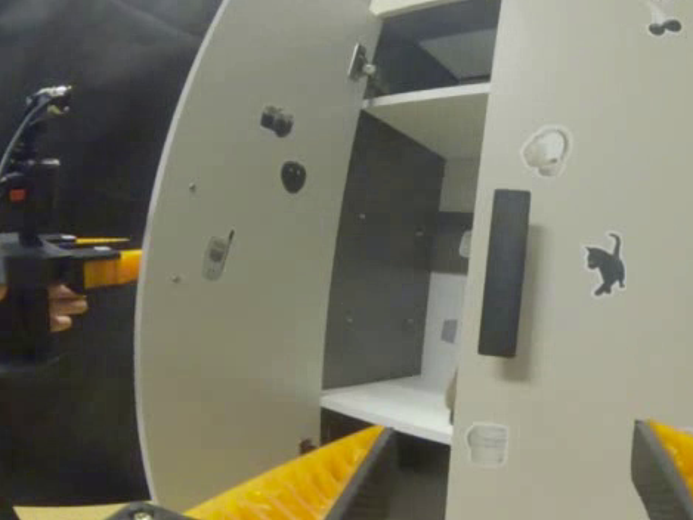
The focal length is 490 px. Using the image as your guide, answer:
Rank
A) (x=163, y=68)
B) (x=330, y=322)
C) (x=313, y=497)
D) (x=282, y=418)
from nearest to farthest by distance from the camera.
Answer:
1. (x=313, y=497)
2. (x=282, y=418)
3. (x=330, y=322)
4. (x=163, y=68)

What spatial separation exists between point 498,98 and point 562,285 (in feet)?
0.64

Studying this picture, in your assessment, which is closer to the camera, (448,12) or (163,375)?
(163,375)

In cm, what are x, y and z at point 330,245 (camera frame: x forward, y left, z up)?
(61.4, 2.2, 2.0)

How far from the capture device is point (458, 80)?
81.2 centimetres

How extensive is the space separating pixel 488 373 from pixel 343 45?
50.2 centimetres

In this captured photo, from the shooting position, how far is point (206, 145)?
0.46 meters

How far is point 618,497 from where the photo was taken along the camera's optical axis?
0.951ft

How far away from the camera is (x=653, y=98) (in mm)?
312

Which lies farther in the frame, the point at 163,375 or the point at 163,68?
the point at 163,68

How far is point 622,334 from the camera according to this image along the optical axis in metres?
0.31

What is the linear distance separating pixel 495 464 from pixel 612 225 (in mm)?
244

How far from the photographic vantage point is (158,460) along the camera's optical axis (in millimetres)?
418

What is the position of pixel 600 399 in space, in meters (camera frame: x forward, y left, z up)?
(0.311, -0.187, -0.127)

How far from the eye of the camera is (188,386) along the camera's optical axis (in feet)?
1.50

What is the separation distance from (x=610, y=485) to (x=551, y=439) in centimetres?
6.8

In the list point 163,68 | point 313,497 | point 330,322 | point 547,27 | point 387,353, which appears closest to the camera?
point 313,497

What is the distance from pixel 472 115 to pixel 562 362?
1.384 feet

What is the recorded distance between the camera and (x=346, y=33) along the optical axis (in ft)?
1.92

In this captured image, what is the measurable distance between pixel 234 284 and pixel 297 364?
0.15 m

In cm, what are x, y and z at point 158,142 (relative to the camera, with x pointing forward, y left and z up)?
(91.2, 40.8, 25.8)

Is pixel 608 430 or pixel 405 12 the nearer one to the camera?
pixel 608 430

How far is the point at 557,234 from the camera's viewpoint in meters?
0.34
